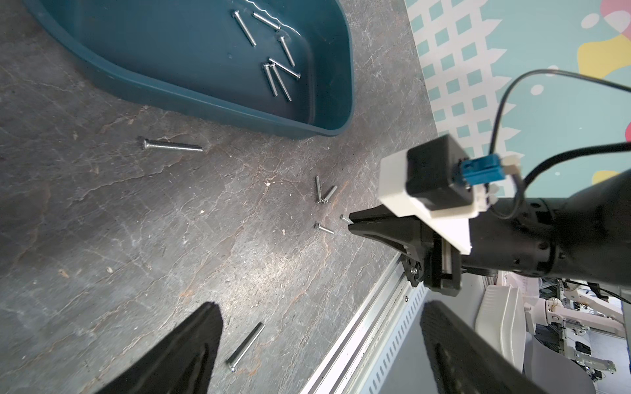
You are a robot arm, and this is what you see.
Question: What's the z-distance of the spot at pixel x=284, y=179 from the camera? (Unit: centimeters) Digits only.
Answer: 25.9

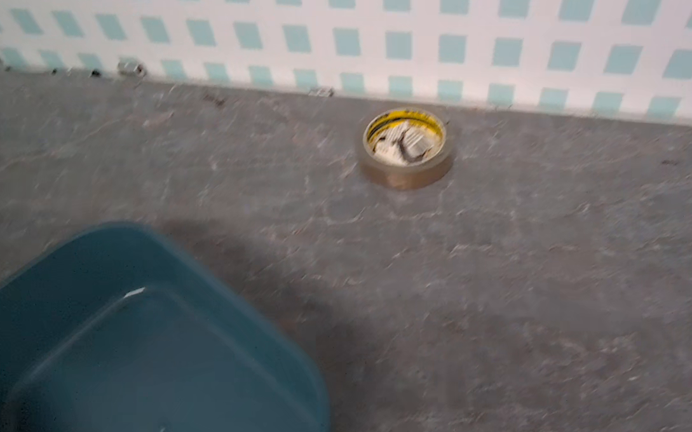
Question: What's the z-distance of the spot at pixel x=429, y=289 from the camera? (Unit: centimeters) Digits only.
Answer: 34.1

